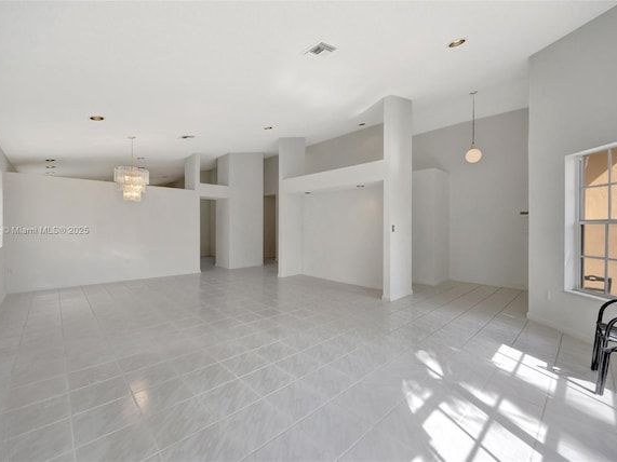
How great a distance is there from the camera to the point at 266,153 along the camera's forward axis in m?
9.22

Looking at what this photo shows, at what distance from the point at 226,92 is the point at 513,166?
5676 millimetres

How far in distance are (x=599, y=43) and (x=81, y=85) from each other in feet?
19.6

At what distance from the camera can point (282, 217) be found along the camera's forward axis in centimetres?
714

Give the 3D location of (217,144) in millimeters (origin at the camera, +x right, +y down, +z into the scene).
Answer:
(-2251, -2143, 7073)

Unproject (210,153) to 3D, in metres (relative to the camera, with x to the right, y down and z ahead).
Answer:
(-2.79, -2.18, 8.09)

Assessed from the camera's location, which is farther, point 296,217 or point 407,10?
point 296,217

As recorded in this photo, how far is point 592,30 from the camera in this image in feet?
10.8

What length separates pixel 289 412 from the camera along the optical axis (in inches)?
78.7

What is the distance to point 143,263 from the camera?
6.98 meters

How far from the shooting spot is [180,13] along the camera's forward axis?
2.51 meters

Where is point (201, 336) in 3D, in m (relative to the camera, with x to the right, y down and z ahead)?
(-1.26, 1.24, 3.36)

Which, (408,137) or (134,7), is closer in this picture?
(134,7)

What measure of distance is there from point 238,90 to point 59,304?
14.8 feet

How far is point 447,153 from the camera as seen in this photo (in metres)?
6.90

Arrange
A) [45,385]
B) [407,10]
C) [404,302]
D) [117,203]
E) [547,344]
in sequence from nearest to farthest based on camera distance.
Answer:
[45,385], [407,10], [547,344], [404,302], [117,203]

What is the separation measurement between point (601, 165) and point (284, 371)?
3993 mm

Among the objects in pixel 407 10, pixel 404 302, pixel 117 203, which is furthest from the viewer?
pixel 117 203

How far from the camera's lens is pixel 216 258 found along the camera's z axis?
9.13 m

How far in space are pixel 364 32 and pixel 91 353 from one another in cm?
434

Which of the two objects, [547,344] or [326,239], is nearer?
[547,344]

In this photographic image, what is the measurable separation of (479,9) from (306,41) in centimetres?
167

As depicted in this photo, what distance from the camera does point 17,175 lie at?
17.6 feet
